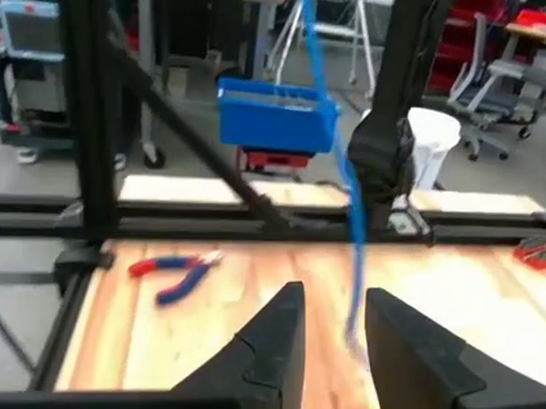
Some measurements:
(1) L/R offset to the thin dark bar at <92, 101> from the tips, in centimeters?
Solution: left: 21.9 cm
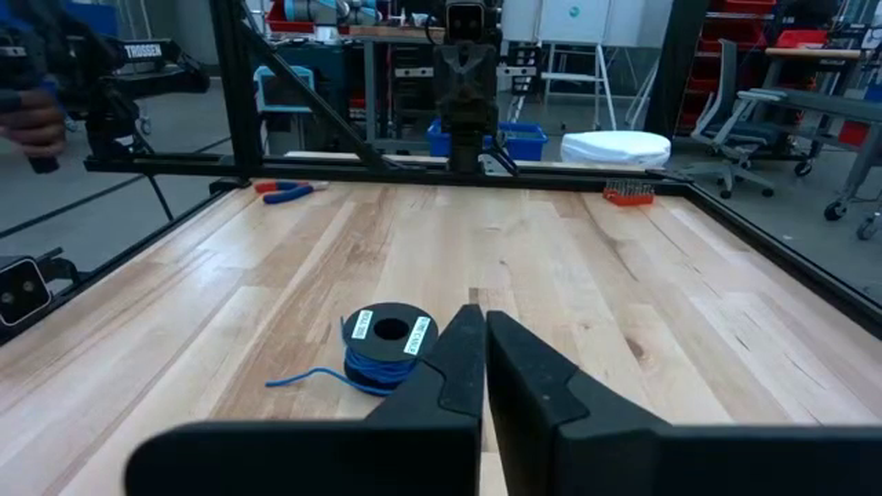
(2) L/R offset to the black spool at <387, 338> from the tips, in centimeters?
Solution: left: 5.2 cm
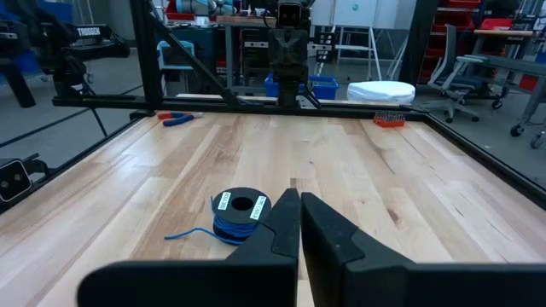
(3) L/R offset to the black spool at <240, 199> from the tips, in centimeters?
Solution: left: 5.1 cm
